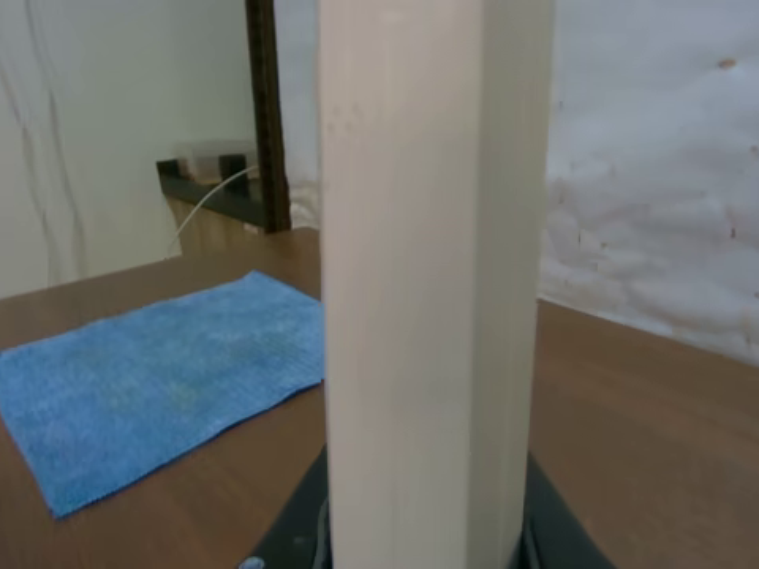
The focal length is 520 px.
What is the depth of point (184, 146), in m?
1.56
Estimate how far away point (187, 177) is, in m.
1.48
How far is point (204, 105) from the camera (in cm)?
157.2
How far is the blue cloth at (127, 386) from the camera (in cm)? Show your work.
Real size: about 30.2 cm
Endpoints: (18, 441), (307, 297)
Size in the image = sqrt((307 - 18)^2 + (441 - 297)^2) = 323 px
Distance from the camera = focal length * real size / size in the image = 520 * 30.2 / 323 = 48.6 cm
